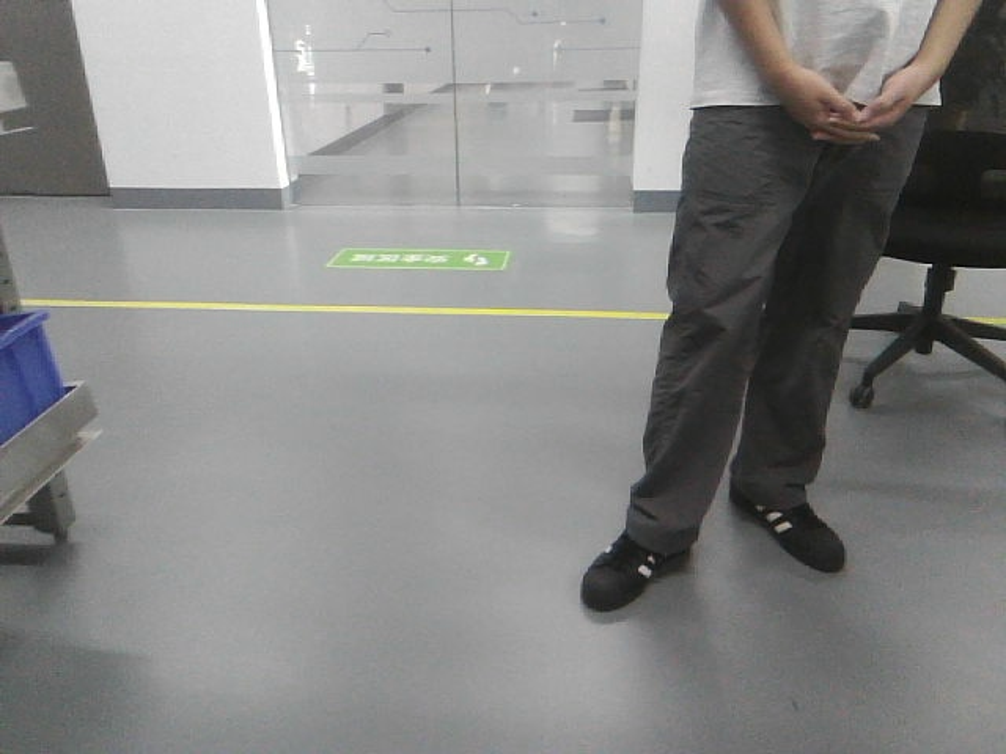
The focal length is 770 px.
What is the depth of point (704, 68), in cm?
123.9
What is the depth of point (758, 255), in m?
1.24
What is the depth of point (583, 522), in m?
1.59
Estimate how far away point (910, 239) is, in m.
1.83
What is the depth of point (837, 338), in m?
1.39
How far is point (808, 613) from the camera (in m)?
1.34
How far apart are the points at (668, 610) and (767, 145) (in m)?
0.80
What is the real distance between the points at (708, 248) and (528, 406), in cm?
92.7
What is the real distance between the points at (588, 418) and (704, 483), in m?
0.62
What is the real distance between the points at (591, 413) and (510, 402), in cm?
22.4
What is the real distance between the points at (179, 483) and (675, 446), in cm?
113.1
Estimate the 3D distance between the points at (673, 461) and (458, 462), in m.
0.61
